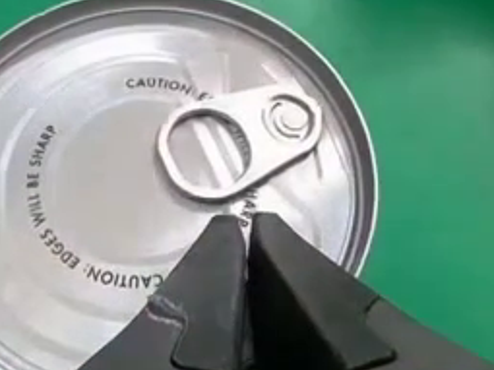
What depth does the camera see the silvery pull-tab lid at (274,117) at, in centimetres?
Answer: Roughly 12.0 cm.
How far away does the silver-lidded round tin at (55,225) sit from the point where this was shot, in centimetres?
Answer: Estimated at 11.4 cm.
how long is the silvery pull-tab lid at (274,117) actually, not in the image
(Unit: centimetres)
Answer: 3.2 cm end to end.
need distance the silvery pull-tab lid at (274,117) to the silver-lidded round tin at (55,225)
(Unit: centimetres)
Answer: That's roughly 4.5 cm.
